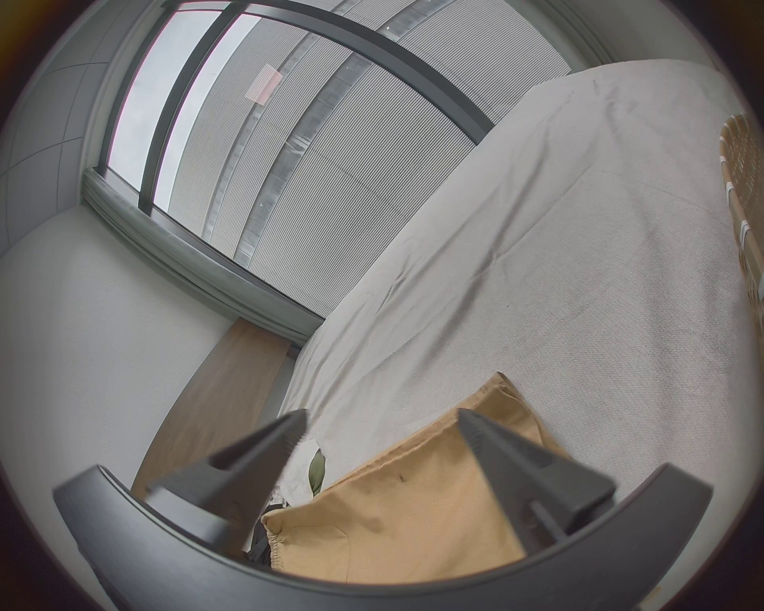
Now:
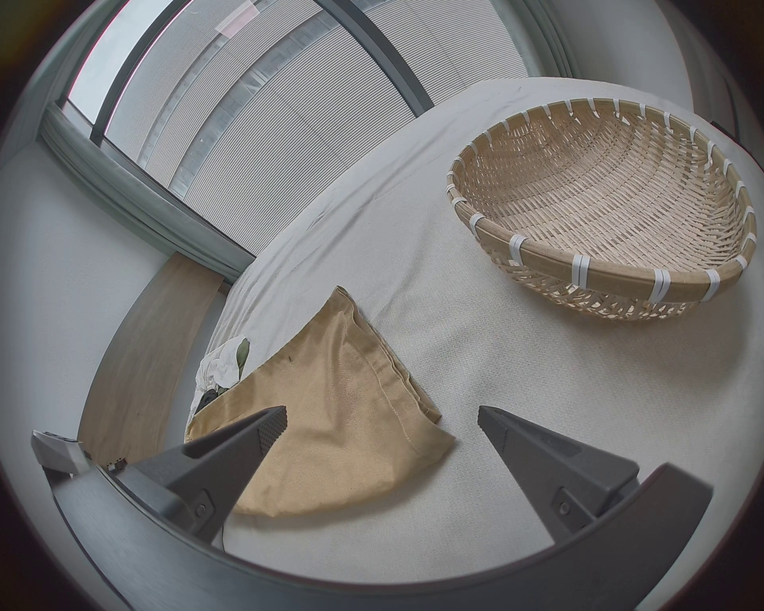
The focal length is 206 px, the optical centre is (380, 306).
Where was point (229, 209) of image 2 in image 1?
[291, 272]
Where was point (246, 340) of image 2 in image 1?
[320, 454]
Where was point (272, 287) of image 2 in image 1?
[350, 382]
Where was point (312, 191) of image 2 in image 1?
[377, 245]
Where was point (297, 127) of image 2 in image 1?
[350, 177]
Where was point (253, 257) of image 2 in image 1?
[321, 319]
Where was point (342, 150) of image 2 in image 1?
[404, 195]
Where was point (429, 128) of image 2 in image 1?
[517, 146]
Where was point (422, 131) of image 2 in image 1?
[507, 152]
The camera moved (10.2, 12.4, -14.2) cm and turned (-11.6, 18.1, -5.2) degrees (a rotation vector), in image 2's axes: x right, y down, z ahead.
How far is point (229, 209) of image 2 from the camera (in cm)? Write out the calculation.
Match in image 1: (291, 272)
Lens distortion: too large to triangulate
Estimated depth: about 102.3 cm
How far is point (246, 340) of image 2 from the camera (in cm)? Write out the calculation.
Match in image 1: (320, 454)
Lens distortion: too large to triangulate
Estimated depth: about 50.7 cm
